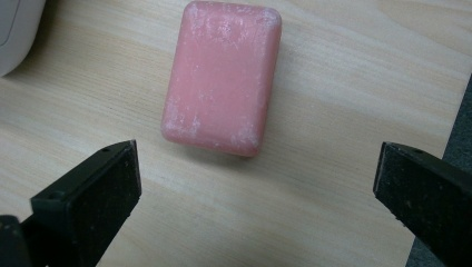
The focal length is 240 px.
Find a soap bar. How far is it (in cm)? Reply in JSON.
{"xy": [223, 78], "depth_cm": 12.2}
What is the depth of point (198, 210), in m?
0.151
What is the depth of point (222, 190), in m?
0.150
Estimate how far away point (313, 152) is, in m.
0.144
